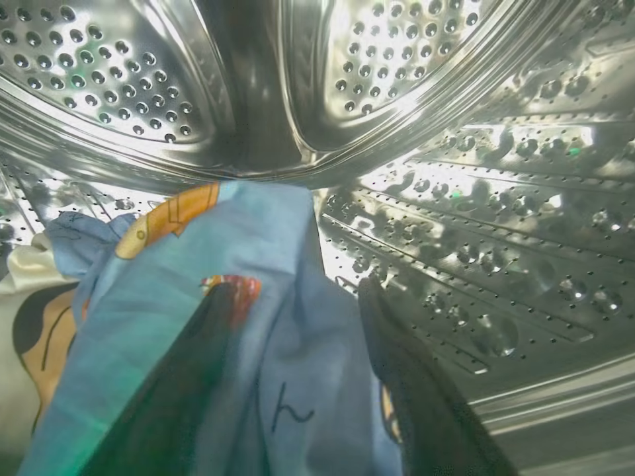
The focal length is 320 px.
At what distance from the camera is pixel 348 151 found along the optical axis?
31.5 cm

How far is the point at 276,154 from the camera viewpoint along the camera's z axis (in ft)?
1.01

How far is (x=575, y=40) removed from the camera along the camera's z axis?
0.23 m

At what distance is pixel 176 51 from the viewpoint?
0.23 metres

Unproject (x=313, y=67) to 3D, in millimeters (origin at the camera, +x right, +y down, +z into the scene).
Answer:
(-3, -130, 251)

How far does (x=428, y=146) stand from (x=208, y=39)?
0.648ft

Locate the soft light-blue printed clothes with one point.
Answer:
(253, 231)

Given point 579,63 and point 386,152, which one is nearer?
point 579,63

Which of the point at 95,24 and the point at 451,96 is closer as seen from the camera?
the point at 95,24

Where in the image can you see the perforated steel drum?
(510, 231)

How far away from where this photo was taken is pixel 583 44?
0.22 metres

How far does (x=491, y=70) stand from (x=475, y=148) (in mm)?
65

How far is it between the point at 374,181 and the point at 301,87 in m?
0.11

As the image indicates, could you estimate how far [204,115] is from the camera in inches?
10.53

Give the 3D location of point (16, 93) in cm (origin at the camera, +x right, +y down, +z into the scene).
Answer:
(-22.0, -10.6, 22.3)

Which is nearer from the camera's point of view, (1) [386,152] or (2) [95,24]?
(2) [95,24]

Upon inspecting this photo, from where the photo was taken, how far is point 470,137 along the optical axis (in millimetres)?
276

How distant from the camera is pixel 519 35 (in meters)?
0.25
